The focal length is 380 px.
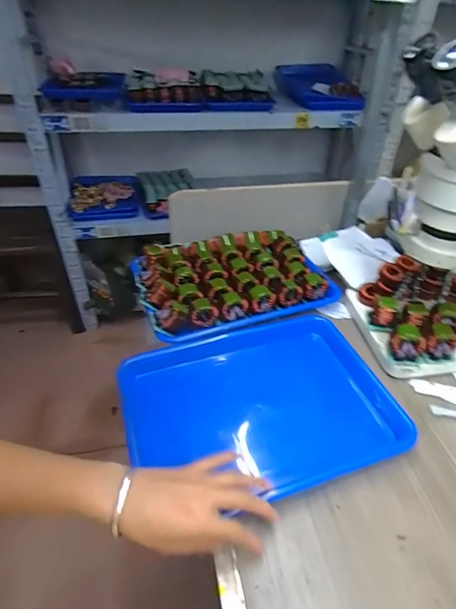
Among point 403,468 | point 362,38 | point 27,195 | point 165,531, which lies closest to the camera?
point 165,531

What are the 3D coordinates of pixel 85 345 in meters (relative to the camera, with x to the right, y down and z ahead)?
(-0.617, 0.178, 1.699)

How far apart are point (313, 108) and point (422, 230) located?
3.357 feet

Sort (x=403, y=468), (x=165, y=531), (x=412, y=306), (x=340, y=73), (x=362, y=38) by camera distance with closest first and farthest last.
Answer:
1. (x=165, y=531)
2. (x=403, y=468)
3. (x=412, y=306)
4. (x=362, y=38)
5. (x=340, y=73)

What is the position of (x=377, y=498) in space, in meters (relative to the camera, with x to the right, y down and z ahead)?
(0.169, 0.218, 0.415)

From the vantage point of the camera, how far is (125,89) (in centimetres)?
127.6

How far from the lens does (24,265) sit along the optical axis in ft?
5.224

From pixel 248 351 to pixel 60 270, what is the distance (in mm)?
1272

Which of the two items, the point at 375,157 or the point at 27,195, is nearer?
the point at 375,157

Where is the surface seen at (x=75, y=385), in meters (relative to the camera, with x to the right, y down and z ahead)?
(-0.623, 0.332, 1.610)

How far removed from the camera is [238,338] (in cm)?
59.3

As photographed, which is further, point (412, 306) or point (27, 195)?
point (27, 195)

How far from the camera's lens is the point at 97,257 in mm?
1818

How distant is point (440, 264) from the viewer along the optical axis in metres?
0.487

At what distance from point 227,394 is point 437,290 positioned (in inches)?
16.07

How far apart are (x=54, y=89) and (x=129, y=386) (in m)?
1.141

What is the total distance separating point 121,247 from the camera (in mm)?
1778

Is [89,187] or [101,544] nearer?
[101,544]

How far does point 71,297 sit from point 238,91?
111.7cm

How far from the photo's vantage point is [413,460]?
441 mm

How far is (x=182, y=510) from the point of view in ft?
1.086

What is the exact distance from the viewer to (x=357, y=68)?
1528mm

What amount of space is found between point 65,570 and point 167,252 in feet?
3.152
